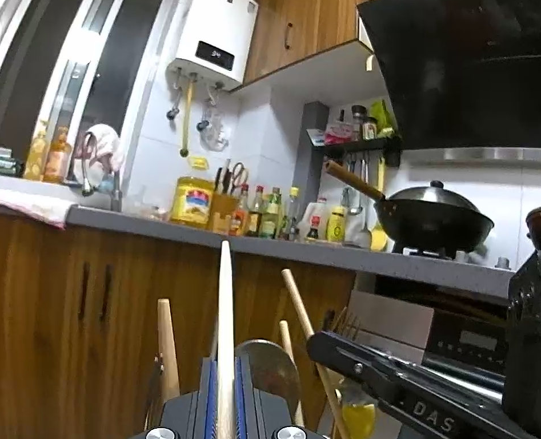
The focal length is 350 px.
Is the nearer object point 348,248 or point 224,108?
point 348,248

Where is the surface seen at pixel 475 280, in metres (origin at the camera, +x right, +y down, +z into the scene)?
(0.330, 0.081, 0.490)

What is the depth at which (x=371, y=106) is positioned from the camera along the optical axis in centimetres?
135.1

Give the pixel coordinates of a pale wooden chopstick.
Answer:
[226,317]

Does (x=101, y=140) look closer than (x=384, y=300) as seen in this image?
No

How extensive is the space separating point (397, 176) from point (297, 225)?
1.521 ft

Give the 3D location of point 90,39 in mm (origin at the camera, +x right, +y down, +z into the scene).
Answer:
(-839, -943, 1427)

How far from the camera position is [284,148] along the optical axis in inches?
64.04

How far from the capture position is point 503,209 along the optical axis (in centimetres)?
98.0

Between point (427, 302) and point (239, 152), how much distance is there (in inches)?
47.67

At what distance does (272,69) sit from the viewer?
4.762 feet

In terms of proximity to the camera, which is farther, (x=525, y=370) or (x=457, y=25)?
(x=457, y=25)

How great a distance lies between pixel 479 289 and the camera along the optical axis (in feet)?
1.58

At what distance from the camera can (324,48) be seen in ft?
3.98

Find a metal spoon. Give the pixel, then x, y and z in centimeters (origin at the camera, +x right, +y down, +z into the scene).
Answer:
(273, 368), at (0.2, 6.4, 14.2)

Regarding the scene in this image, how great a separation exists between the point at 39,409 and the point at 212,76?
59.12 inches

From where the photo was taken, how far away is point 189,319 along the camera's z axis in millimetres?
1003

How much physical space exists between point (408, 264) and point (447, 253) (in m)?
0.37

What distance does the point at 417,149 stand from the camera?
1.23 meters
